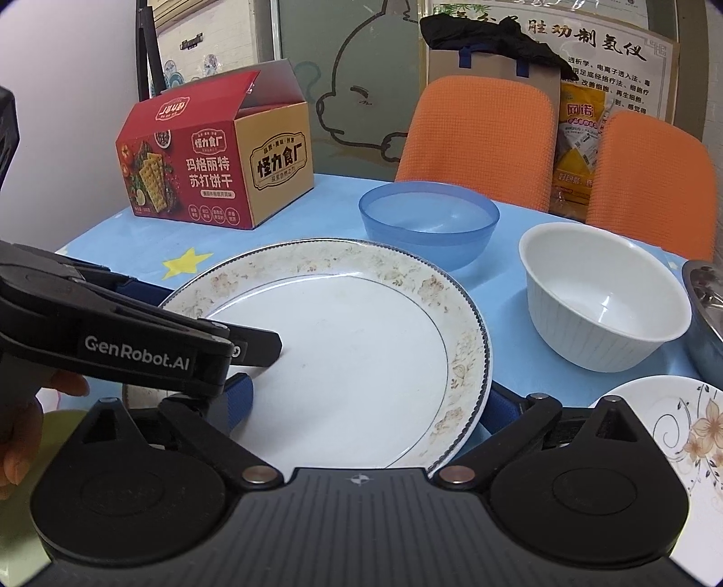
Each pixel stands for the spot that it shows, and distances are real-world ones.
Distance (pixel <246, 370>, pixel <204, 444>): 4.2 in
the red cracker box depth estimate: 11.2 in
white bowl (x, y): <606, 307>
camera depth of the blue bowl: 11.2 in
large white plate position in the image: <343, 361>
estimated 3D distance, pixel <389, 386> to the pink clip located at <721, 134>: no pink clip in view
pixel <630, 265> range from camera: 6.9 in
